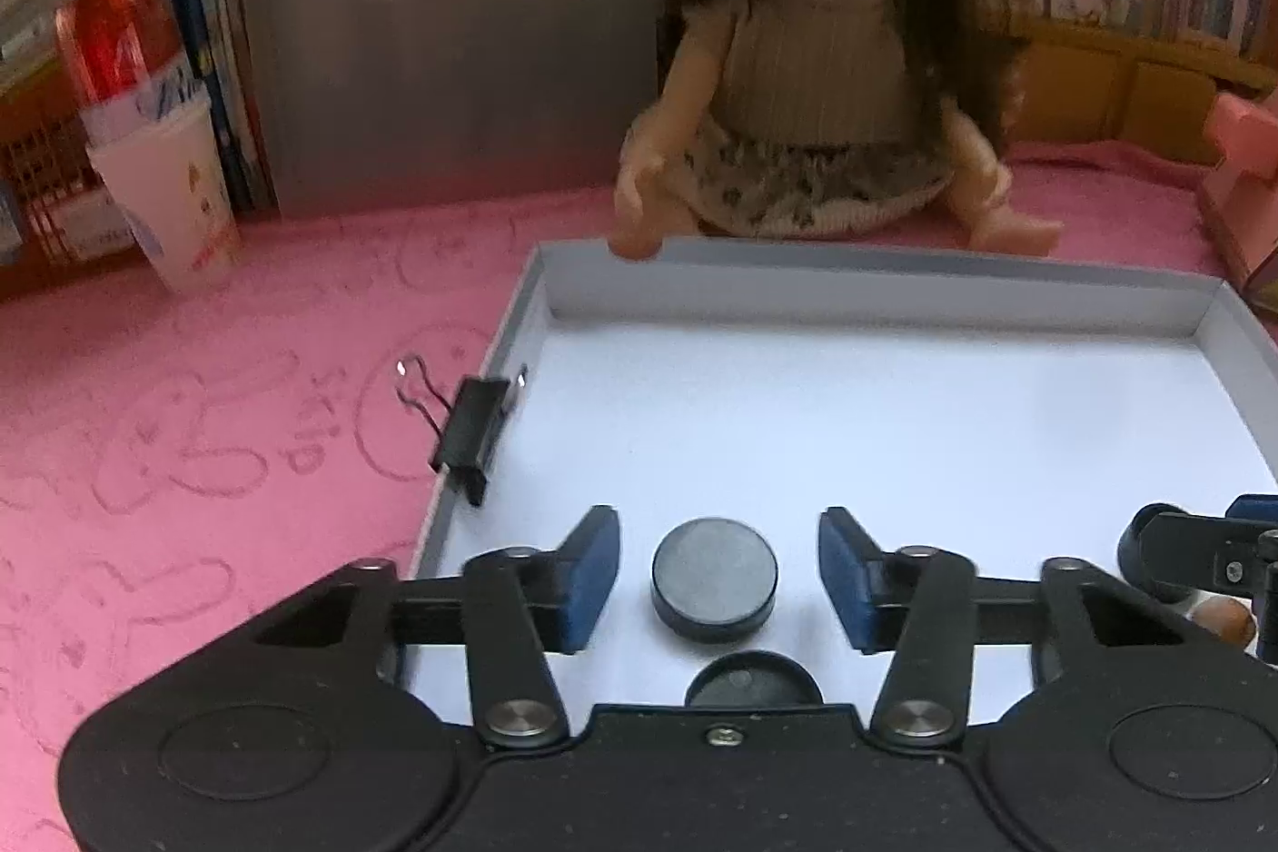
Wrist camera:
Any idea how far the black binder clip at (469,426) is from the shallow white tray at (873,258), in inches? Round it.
6 in
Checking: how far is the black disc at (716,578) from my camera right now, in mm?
171 mm
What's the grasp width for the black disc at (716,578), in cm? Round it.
3 cm
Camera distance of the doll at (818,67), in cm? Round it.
28 cm
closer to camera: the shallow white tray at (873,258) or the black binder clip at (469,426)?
the black binder clip
